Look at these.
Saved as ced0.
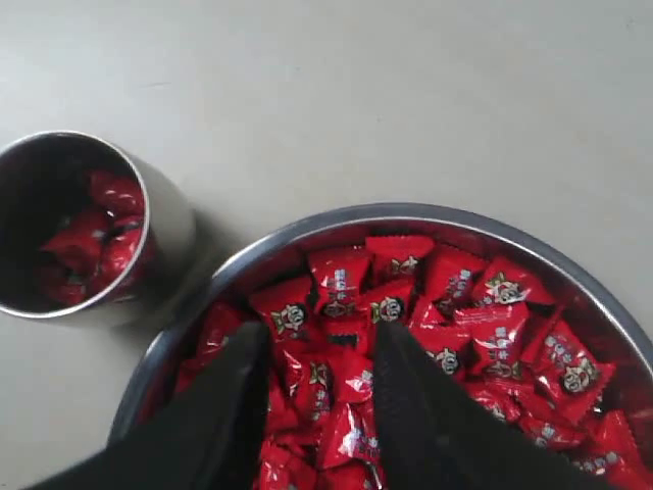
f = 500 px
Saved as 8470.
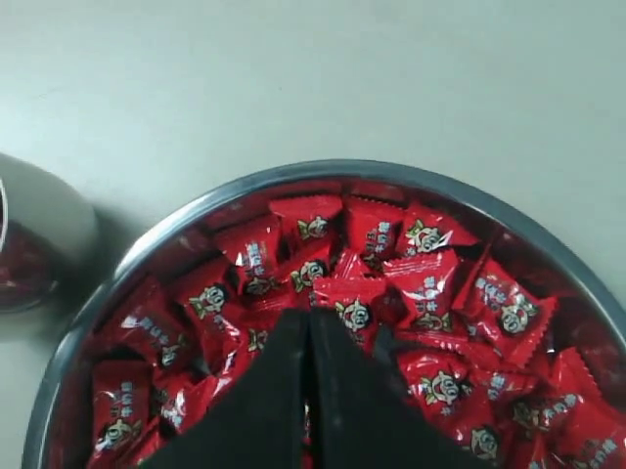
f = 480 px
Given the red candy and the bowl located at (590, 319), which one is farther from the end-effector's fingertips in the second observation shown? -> the bowl
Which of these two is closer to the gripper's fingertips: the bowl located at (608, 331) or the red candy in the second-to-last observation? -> the red candy
